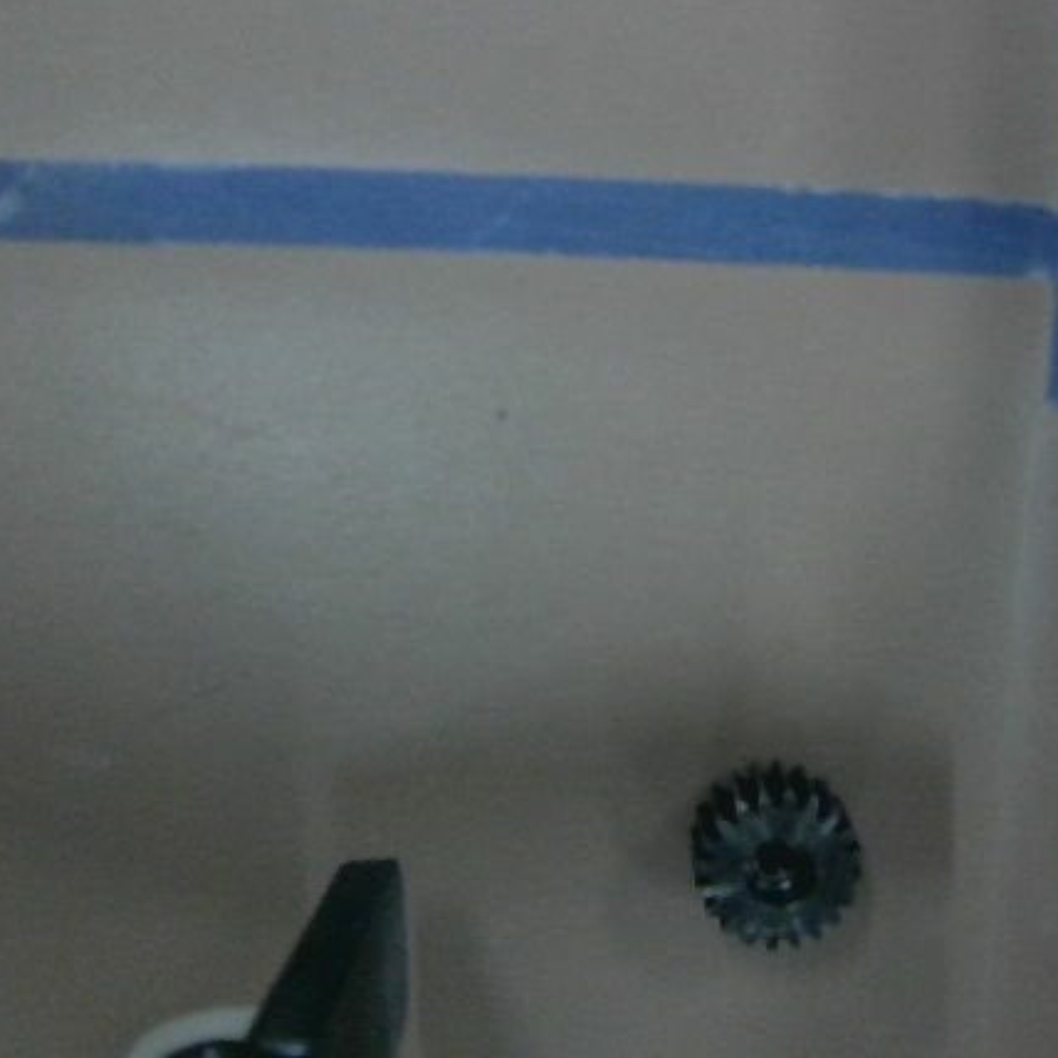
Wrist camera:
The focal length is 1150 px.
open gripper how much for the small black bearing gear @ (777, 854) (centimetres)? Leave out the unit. 2.3
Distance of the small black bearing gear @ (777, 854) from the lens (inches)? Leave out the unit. 6.1
